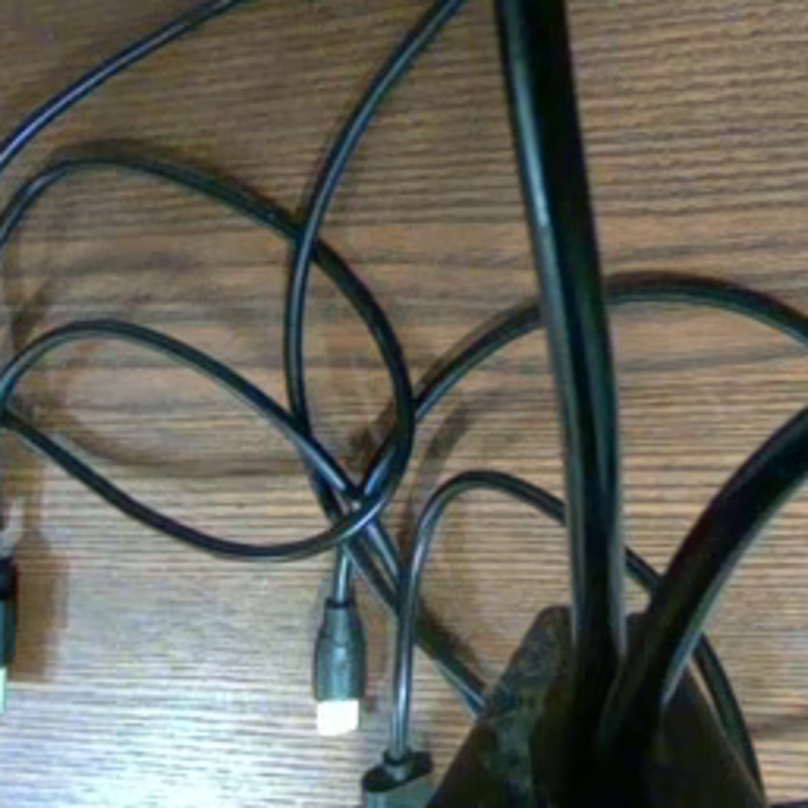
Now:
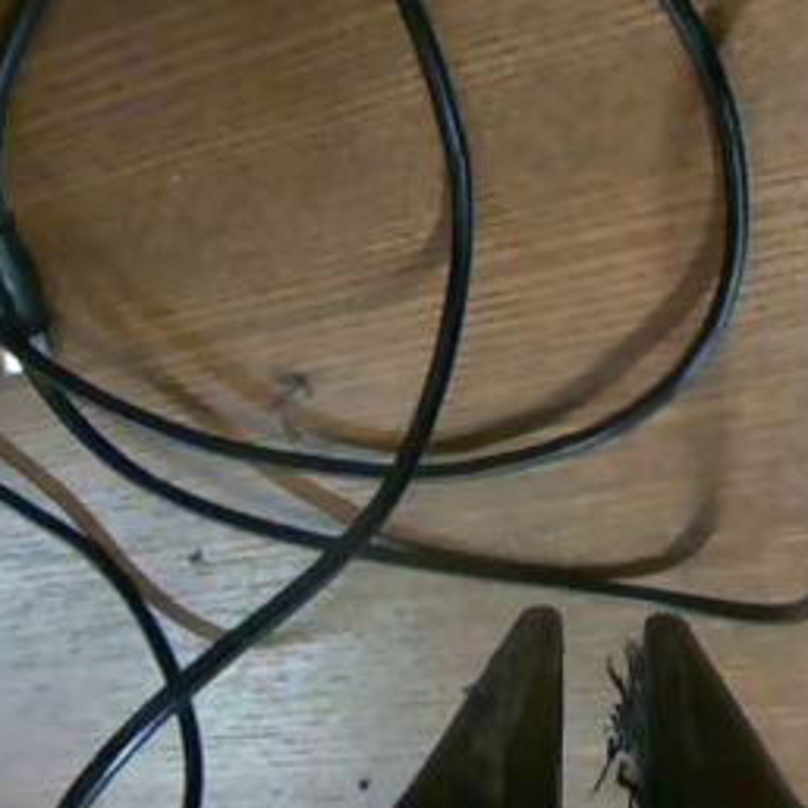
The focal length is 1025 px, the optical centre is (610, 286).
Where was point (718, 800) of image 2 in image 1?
on the gripper
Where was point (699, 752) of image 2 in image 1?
on the gripper
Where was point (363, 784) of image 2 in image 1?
out of view
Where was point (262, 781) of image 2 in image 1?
out of view
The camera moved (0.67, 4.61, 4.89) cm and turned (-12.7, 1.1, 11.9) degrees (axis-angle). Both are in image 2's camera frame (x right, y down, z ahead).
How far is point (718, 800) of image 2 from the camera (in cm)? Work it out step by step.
Match in image 1: it moves with the camera, so can't triangulate
Depth ≈ 6.0 cm
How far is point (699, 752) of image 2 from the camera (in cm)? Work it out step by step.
Match in image 1: it moves with the camera, so can't triangulate
Depth ≈ 6.5 cm
